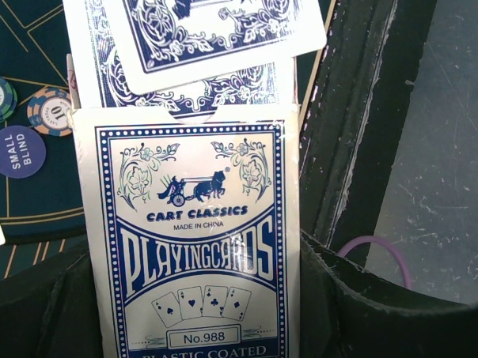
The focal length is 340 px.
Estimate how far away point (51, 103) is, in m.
0.297
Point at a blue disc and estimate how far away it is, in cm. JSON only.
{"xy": [18, 145], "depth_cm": 30.1}
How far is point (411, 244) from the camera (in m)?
0.380
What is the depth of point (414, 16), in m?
0.377
